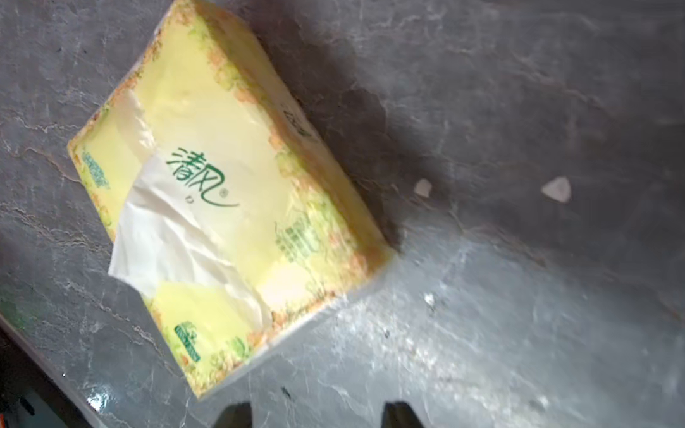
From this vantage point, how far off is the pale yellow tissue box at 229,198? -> 14.6 centimetres
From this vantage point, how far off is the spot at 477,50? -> 16.6 centimetres
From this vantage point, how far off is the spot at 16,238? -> 27.3 centimetres
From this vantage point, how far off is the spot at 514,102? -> 16.4 centimetres
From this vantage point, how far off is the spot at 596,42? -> 15.3 centimetres
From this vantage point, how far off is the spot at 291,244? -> 14.8 centimetres
